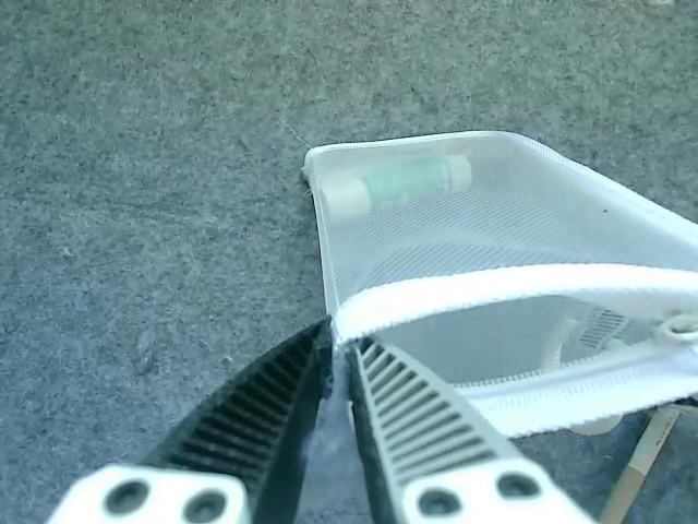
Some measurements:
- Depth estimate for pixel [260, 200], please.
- About 12.0 inches
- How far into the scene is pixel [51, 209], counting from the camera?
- About 12.0 inches
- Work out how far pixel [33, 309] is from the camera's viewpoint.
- About 11.8 inches
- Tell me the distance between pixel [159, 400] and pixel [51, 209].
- About 5.3 inches
